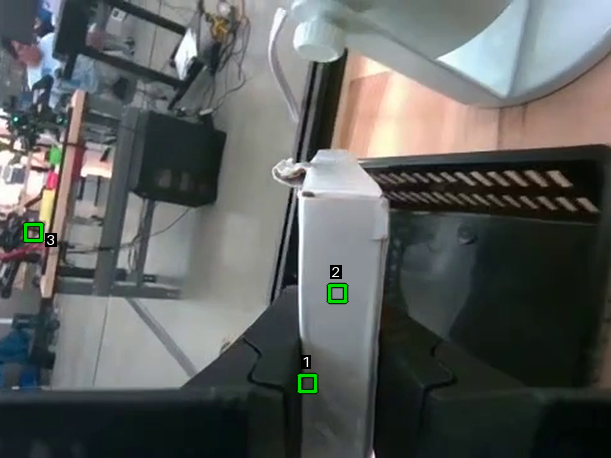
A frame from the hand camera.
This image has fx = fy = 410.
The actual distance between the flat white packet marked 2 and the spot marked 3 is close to 289.8 centimetres.
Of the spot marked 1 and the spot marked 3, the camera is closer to the spot marked 1.
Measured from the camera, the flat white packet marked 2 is 7.5 centimetres away.
